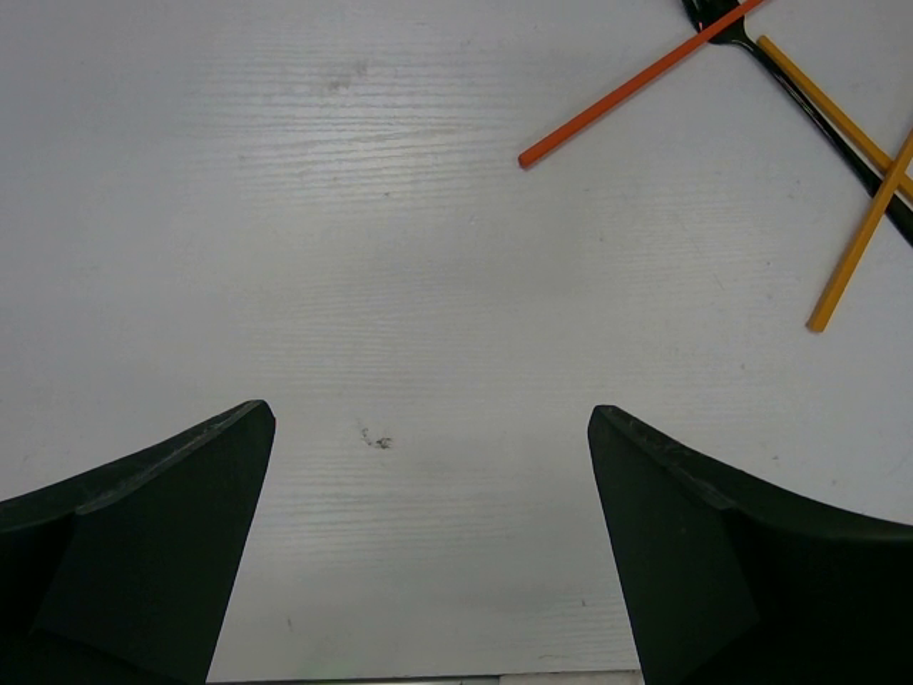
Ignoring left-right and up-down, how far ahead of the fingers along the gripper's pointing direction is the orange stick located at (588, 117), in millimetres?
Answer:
Ignoring sideways offset, the orange stick located at (588, 117) is ahead of the fingertips along the gripper's pointing direction by 185 mm.
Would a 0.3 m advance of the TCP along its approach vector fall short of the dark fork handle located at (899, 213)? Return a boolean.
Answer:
false
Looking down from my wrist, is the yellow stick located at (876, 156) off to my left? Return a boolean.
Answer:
false
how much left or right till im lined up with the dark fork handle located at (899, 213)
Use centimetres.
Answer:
The left-right offset of the dark fork handle located at (899, 213) with respect to the end effector is 23.5 cm to the right.
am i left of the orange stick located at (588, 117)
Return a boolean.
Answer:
true
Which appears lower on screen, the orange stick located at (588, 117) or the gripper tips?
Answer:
In the image, the gripper tips appear lower than the orange stick located at (588, 117).
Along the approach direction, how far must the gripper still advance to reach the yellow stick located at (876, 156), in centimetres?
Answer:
The gripper's remaining advance to be level with the yellow stick located at (876, 156) is 17.3 cm.
